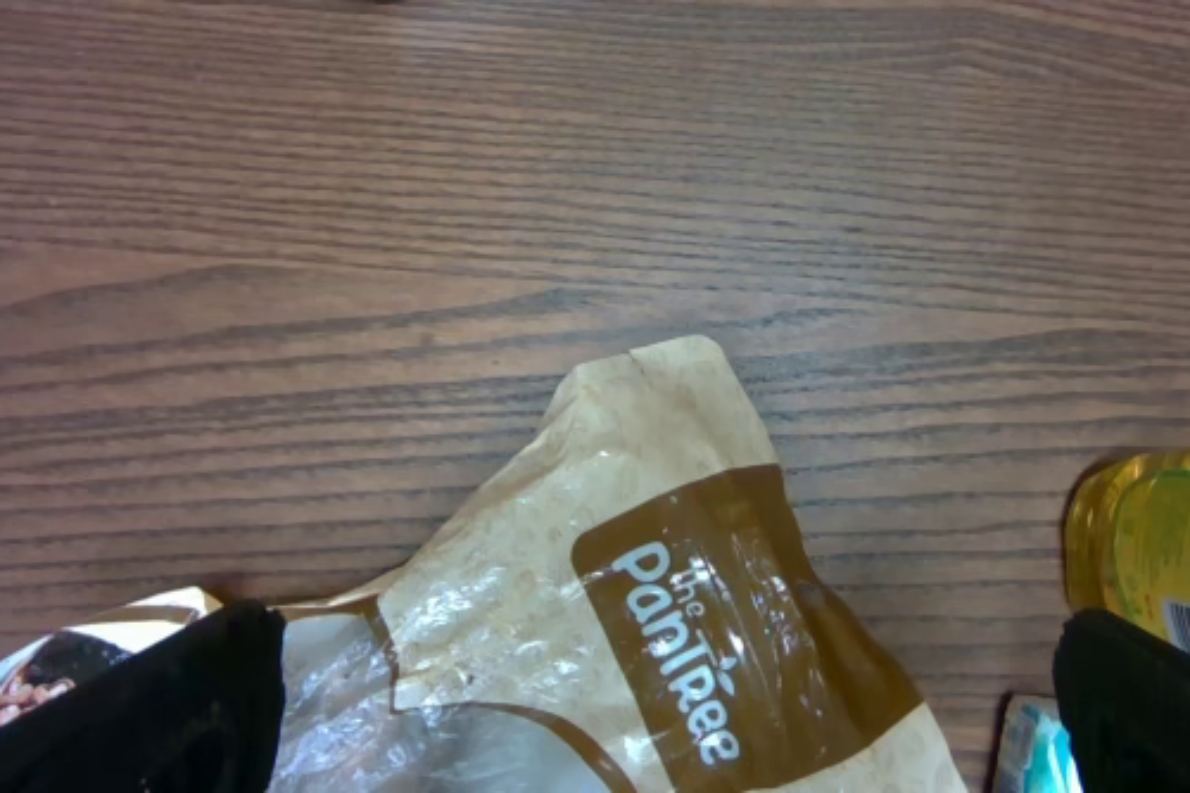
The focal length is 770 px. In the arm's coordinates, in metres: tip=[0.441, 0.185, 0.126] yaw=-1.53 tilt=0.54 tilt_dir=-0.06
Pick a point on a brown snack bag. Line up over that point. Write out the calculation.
Brown snack bag: pixel (609, 642)
Spot straight below the gripper: (669, 549)
Error right in the image ≈ -0.013 m
Error up in the image ≈ -0.020 m
Image right, in the arm's axes = (cos(yaw), sin(yaw)) = (cos(-1.53), sin(-1.53)) = (0.041, -0.999)
Image up, in the arm's axes = (-sin(yaw), cos(yaw)) = (0.999, 0.041)
Move = error right × image right + error up × image up = -0.013 × (0.041, -0.999) + (-0.020) × (0.999, 0.041) = (-0.021, 0.012) m
New position = tip + move = (0.441, 0.185) + (-0.021, 0.012) = (0.420, 0.197) m
Distance to move = √((-0.021)² + 0.012²) = 0.024 m
Lined up before the move (within 0.02 m)? 0.024 ≥ 0.02, so no
